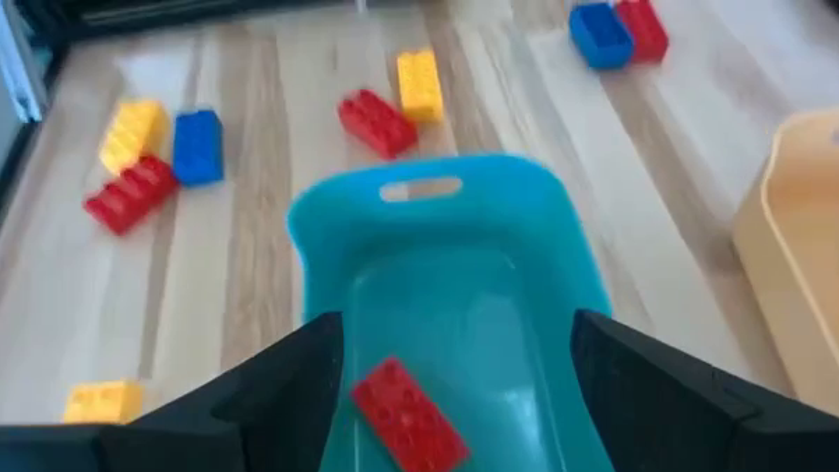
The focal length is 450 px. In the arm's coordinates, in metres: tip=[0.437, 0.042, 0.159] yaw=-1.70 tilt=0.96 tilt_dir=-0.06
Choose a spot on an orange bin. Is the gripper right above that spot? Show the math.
Orange bin: at (796, 218)
Spot straight below the gripper: (466, 445)
Error right in the image ≈ 0.223 m
Error up in the image ≈ 0.136 m
Image right, in the arm's axes = (cos(yaw), sin(yaw)) = (cos(-1.70), sin(-1.70)) = (-0.129, -0.992)
Image up, in the arm's axes = (-sin(yaw), cos(yaw)) = (0.992, -0.129)
Move = error right × image right + error up × image up = 0.223 × (-0.129, -0.992) + 0.136 × (0.992, -0.129) = (0.106, -0.239) m
Goal = tip + move = (0.437, 0.042) + (0.106, -0.239) = (0.543, -0.197) m
Distance to move = √(0.106² + (-0.239)²) = 0.261 m
Lined up (within 0.02 m)? 0.261 ≥ 0.02, so no
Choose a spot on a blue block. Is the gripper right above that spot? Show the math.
Blue block: at (197, 158)
Spot straight below the gripper: (466, 445)
Error right in the image ≈ -0.192 m
Error up in the image ≈ 0.204 m
Image right, in the arm's axes = (cos(yaw), sin(yaw)) = (cos(-1.70), sin(-1.70)) = (-0.129, -0.992)
Image up, in the arm's axes = (-sin(yaw), cos(yaw)) = (0.992, -0.129)
Move = error right × image right + error up × image up = -0.192 × (-0.129, -0.992) + 0.204 × (0.992, -0.129) = (0.227, 0.164) m
Goal = tip + move = (0.437, 0.042) + (0.227, 0.164) = (0.664, 0.206) m
Distance to move = √(0.227² + 0.164²) = 0.280 m
Lined up (within 0.02 m)? 0.280 ≥ 0.02, so no
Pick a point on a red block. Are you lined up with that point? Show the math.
Red block: at (415, 432)
Spot straight below the gripper: (466, 445)
Error right in the image ≈ -0.025 m
Error up in the image ≈ 0.007 m
Image right, in the arm's axes = (cos(yaw), sin(yaw)) = (cos(-1.70), sin(-1.70)) = (-0.129, -0.992)
Image up, in the arm's axes = (-sin(yaw), cos(yaw)) = (0.992, -0.129)
Move = error right × image right + error up × image up = -0.025 × (-0.129, -0.992) + 0.007 × (0.992, -0.129) = (0.010, 0.024) m
Goal = tip + move = (0.437, 0.042) + (0.010, 0.024) = (0.447, 0.066) m
Distance to move = √(0.010² + 0.024²) = 0.026 m
Lined up (within 0.02 m)? 0.026 ≥ 0.02, so no
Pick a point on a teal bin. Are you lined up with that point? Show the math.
Teal bin: at (455, 274)
Spot straight below the gripper: (466, 445)
Error right in the image ≈ -0.001 m
Error up in the image ≈ 0.105 m
Image right, in the arm's axes = (cos(yaw), sin(yaw)) = (cos(-1.70), sin(-1.70)) = (-0.129, -0.992)
Image up, in the arm's axes = (-sin(yaw), cos(yaw)) = (0.992, -0.129)
Move = error right × image right + error up × image up = -0.001 × (-0.129, -0.992) + 0.105 × (0.992, -0.129) = (0.104, -0.013) m
Goal = tip + move = (0.437, 0.042) + (0.104, -0.013) = (0.541, 0.029) m
Distance to move = √(0.104² + (-0.013)²) = 0.105 m
Lined up (within 0.02 m)? 0.105 ≥ 0.02, so no
